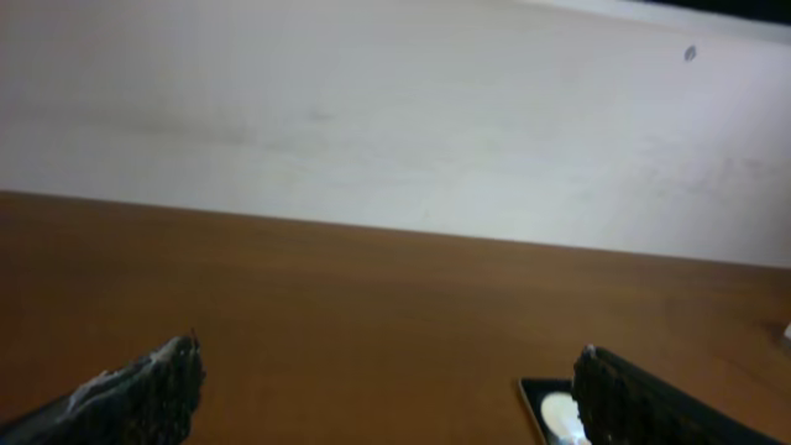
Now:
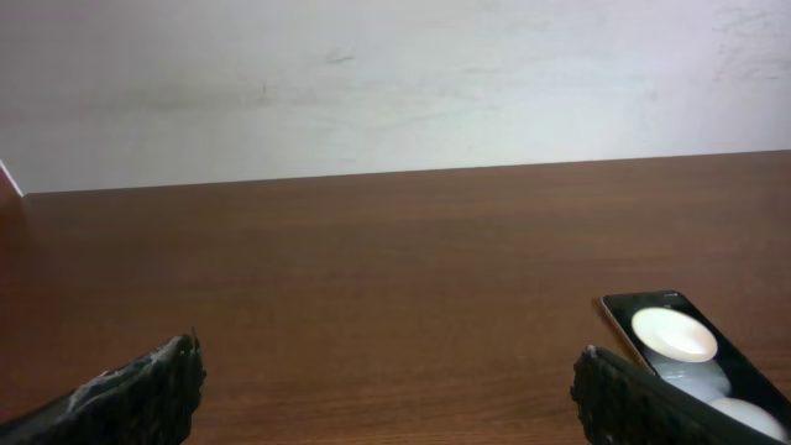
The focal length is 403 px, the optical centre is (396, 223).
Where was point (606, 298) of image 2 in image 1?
[523, 381]
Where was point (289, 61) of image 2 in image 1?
[273, 110]
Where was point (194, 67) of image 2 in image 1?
[178, 98]
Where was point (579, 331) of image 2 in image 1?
[496, 409]
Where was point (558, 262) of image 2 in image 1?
[487, 339]
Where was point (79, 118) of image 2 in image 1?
[45, 123]
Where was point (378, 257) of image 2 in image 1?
[328, 312]
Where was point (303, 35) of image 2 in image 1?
[290, 90]
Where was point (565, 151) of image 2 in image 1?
[508, 230]
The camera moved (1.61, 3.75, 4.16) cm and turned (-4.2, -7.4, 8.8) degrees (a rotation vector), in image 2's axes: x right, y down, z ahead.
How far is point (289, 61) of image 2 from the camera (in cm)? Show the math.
Same point in image 1: (273, 110)
Lens distortion: small
Without the rotation = (273, 110) rotated by (4.2, 7.4, -8.8) degrees = (308, 98)
Parallax in y = 98 - 61 = 37 px
Pixels from centre = 98 - 223 = -125 px
Depth = (focal length × move down - pixels from centre × move ahead) / parallax = (403 × 3.75 - (-125) × 4.16) / 37 = (1511.25 - (-520)) / 37 = 2031.25 / 37 = 54.9 cm
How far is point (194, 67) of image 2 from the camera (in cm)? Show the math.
Same point in image 1: (178, 98)
Lens distortion: small
Without the rotation = (178, 98) rotated by (4.2, 7.4, -8.8) degrees = (220, 104)
Parallax in y = 104 - 67 = 37 px
Pixels from centre = 104 - 223 = -119 px
Depth = (focal length × move down - pixels from centre × move ahead) / parallax = (403 × 3.75 - (-119) × 4.16) / 37 = (1511.25 - (-495.04)) / 37 = 2006.29 / 37 = 54.2 cm
